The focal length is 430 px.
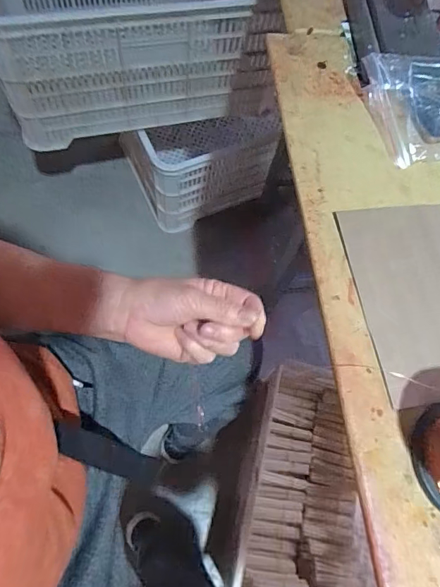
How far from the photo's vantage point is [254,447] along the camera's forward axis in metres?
0.858

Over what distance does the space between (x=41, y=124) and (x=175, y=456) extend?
2.605 ft

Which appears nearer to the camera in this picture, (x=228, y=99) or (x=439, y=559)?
(x=439, y=559)

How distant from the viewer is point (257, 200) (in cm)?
126.0

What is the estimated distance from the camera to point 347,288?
434mm

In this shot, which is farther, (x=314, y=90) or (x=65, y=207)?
(x=65, y=207)

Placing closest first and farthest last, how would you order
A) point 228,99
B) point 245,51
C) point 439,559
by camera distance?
point 439,559 → point 245,51 → point 228,99

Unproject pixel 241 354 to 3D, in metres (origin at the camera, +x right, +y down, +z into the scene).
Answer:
(0.033, 0.092, 0.672)

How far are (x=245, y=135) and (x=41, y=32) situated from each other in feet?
2.696

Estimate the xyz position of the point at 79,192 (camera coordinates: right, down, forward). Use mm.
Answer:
(-435, -316, 1307)

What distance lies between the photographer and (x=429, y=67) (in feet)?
1.689

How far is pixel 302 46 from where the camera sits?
0.556 metres

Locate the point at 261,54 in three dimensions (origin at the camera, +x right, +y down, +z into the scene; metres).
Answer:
(0.089, -0.505, 0.860)

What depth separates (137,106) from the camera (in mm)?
885

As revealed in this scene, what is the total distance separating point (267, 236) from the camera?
1286mm

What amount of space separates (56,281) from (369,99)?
1.417ft

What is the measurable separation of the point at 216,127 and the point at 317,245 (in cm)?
104.3

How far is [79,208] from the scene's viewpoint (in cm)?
131.9

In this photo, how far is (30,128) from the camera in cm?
87.4

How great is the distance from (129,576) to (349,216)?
0.487 meters

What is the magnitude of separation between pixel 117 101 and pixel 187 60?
0.549ft

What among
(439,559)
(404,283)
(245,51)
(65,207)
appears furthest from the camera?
(65,207)

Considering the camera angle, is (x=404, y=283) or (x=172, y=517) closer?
(x=404, y=283)
